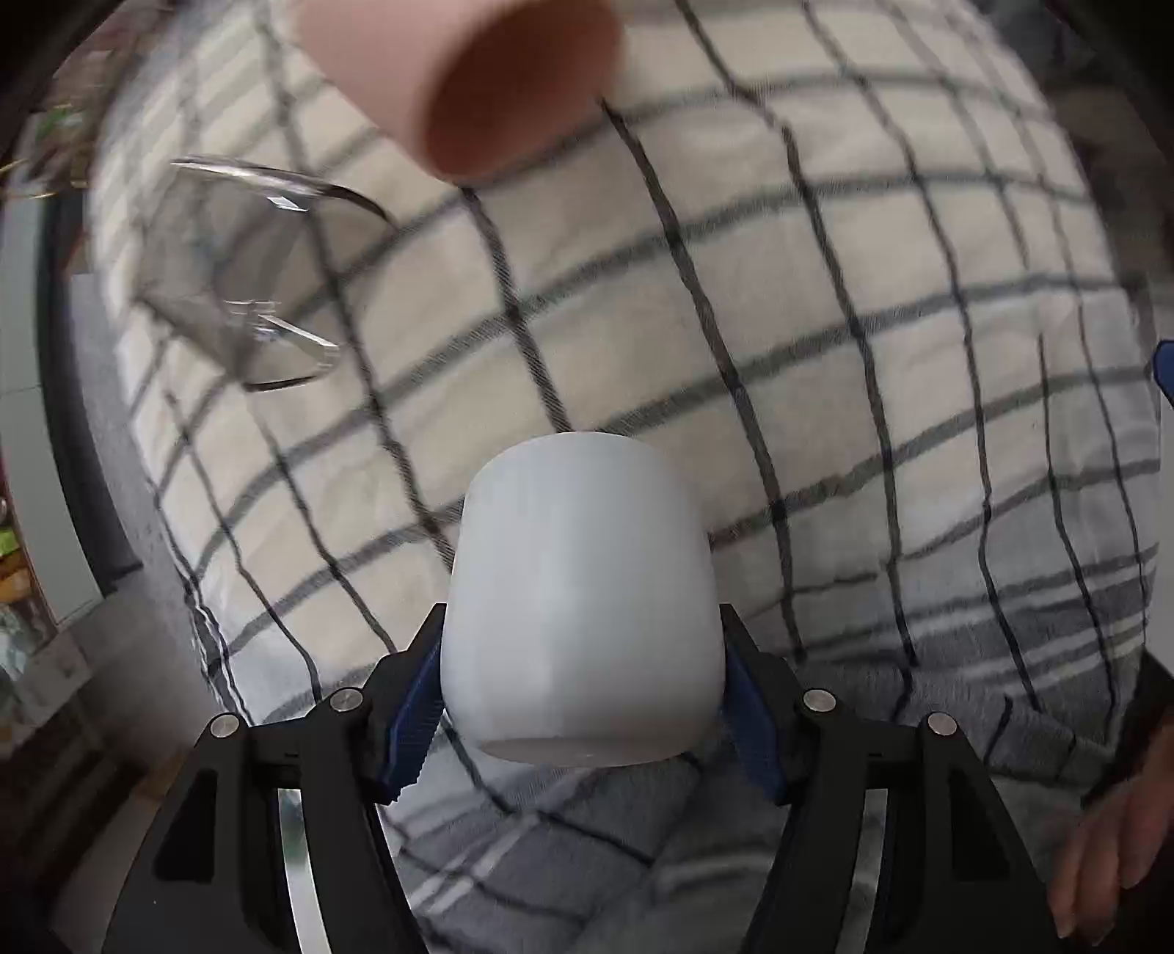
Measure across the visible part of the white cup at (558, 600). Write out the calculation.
True span ~ 5.8 cm
Edges: (447, 600), (717, 600)
Apparent span = 717 - 447 = 270 px
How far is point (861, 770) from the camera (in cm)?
5.1
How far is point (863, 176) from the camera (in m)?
0.12
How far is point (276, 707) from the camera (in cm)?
20.7
